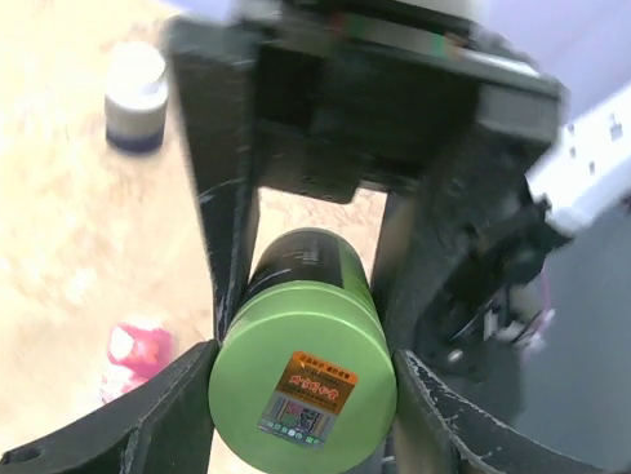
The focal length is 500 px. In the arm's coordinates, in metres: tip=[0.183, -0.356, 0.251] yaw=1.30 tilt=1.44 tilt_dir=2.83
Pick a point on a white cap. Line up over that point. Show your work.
White cap: pixel (136, 94)
Where the gripper would land: (304, 355)
Gap right in the image ≈ -0.101 m
Gap up in the image ≈ 0.279 m
Image right, in the arm's axes = (cos(yaw), sin(yaw)) = (cos(1.30), sin(1.30)) = (0.267, 0.964)
Image up, in the arm's axes = (-sin(yaw), cos(yaw)) = (-0.964, 0.267)
Move = gap right * image right + gap up * image up = -0.101 * (0.267, 0.964) + 0.279 * (-0.964, 0.267) = (-0.296, -0.023) m
New position = tip + move = (0.183, -0.356) + (-0.296, -0.023) = (-0.113, -0.379) m
Distance to move = sqrt((-0.296)^2 + (-0.023)^2) = 0.297 m
Lined up before moving (within 0.02 m)? 0.297 >= 0.02, so no
